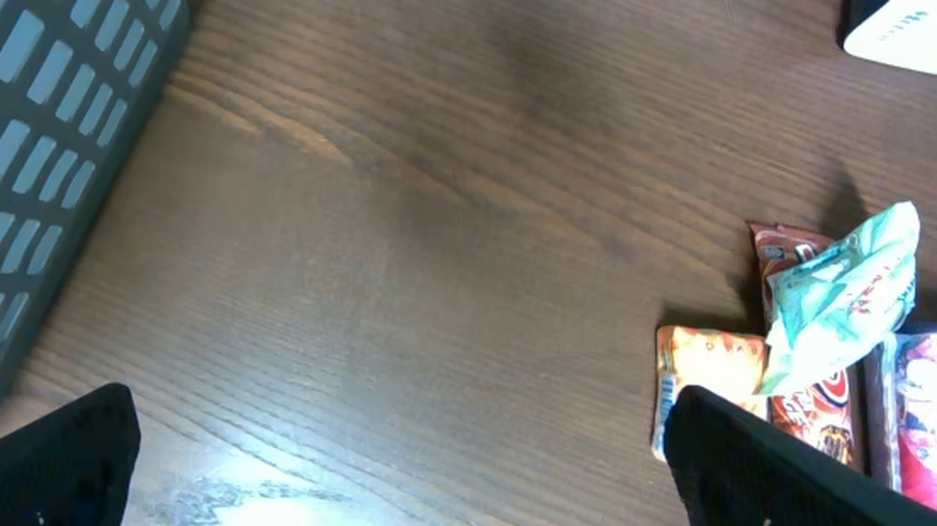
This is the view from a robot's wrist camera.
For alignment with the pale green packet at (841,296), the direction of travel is right.
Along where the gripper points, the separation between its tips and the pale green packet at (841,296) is 17.1 cm.
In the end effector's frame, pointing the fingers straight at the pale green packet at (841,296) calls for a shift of 23.2 cm to the right and 9.0 cm down.
